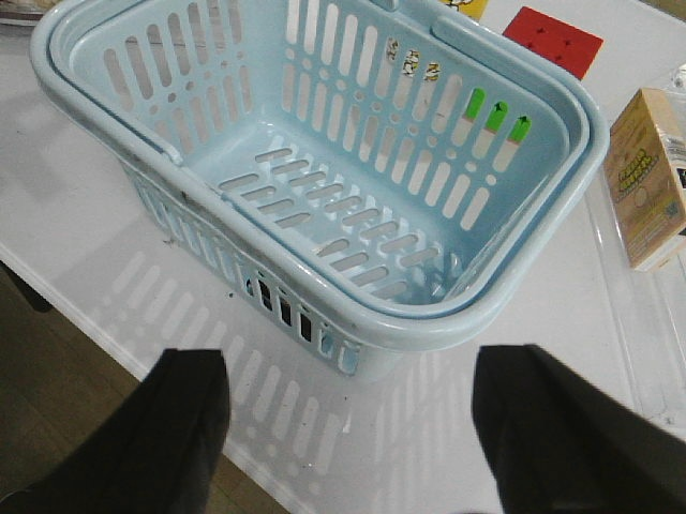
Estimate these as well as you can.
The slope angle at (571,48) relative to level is 2 degrees.
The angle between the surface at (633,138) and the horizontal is 89 degrees.
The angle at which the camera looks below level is 59 degrees.
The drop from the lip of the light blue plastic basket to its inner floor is 180 millimetres.
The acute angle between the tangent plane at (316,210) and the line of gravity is 89 degrees.
